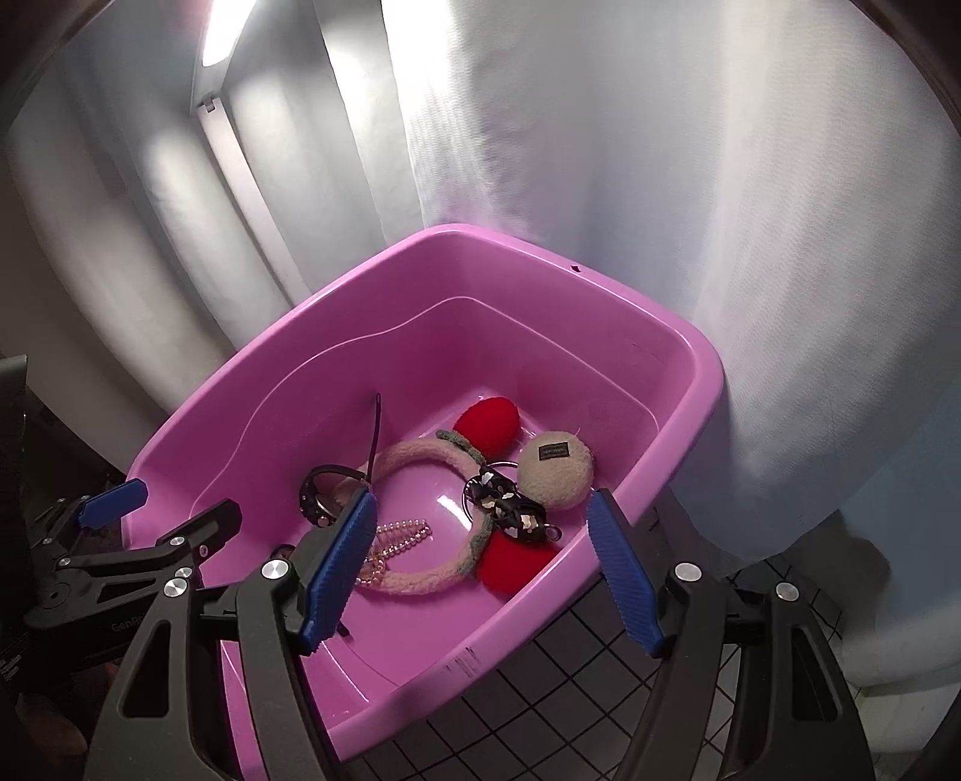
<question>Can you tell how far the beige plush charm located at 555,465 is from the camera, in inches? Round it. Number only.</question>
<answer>11</answer>
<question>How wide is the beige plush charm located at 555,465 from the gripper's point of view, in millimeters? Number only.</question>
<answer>62</answer>
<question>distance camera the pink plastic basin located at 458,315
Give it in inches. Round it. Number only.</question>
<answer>13</answer>
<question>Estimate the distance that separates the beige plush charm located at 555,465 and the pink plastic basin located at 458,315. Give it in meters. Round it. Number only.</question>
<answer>0.16</answer>
